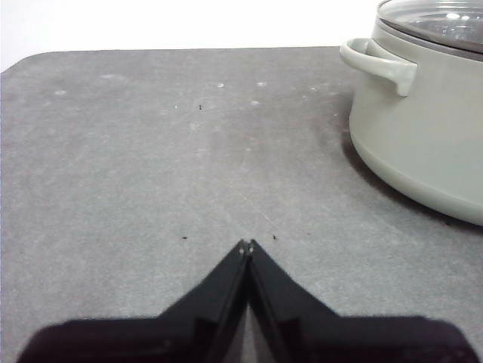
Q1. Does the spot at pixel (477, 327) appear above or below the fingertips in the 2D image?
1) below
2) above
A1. 1

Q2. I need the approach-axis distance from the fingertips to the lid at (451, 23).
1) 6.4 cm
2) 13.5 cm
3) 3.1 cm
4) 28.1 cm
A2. 4

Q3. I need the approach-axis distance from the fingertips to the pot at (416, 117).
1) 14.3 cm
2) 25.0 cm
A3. 1

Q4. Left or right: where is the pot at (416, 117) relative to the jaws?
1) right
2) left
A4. 1

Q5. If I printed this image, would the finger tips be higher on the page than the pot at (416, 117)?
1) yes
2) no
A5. 2

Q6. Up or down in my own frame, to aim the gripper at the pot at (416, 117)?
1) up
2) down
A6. 1

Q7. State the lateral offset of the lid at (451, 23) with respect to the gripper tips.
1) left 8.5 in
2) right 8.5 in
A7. 2

